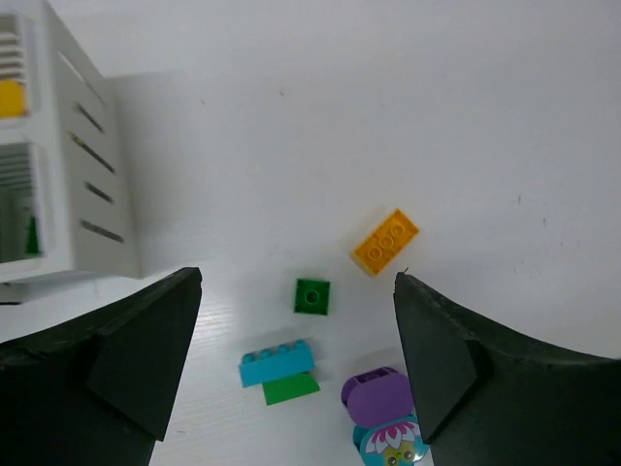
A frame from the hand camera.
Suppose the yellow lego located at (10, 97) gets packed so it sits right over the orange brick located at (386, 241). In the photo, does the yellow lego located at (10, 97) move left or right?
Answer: Right.
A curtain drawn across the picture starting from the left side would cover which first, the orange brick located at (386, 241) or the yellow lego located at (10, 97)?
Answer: The yellow lego.
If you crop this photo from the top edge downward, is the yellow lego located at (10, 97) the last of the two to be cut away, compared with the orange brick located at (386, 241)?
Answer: No.
